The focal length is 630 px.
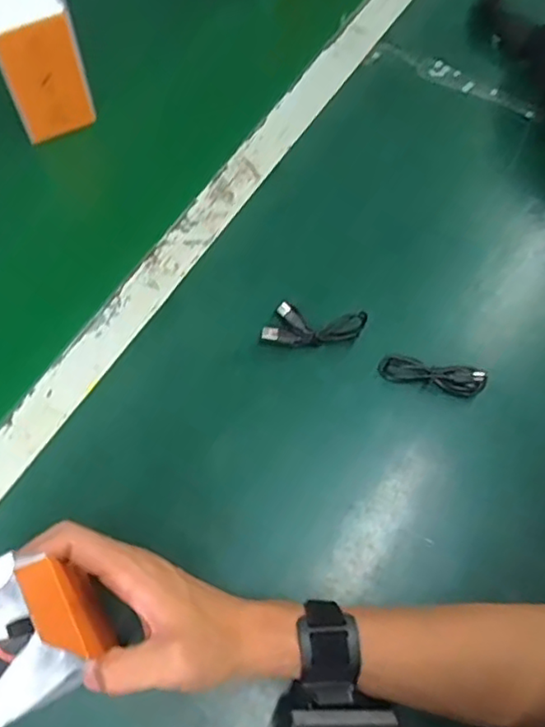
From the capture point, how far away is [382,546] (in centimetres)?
44.4

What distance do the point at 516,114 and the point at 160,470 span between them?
0.451m

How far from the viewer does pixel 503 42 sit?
617mm

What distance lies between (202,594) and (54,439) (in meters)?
0.173

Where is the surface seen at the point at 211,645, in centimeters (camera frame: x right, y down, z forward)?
(-3.5, 16.0, 33.8)

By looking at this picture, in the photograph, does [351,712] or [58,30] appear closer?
[351,712]

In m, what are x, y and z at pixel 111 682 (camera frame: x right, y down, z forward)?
(-0.084, 0.167, 0.308)

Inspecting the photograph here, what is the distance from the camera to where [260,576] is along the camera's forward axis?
1.418 feet

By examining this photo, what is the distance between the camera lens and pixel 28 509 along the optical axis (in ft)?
1.407

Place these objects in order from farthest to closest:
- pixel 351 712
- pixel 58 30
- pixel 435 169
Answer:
1. pixel 435 169
2. pixel 58 30
3. pixel 351 712

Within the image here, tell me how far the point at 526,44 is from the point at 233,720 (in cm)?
60.0

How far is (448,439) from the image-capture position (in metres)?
0.483

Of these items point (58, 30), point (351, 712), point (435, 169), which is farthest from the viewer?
point (435, 169)

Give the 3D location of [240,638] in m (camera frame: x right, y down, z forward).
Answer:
(-0.019, 0.163, 0.356)

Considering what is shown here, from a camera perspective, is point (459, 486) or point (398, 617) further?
point (459, 486)

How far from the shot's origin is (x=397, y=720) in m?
0.361

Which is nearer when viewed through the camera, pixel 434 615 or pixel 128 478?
pixel 434 615

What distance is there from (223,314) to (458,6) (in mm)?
384

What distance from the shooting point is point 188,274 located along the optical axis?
525mm

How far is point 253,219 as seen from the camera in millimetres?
536

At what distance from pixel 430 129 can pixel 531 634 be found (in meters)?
0.433

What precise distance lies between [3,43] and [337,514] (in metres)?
0.451

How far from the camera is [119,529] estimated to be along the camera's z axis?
426 mm
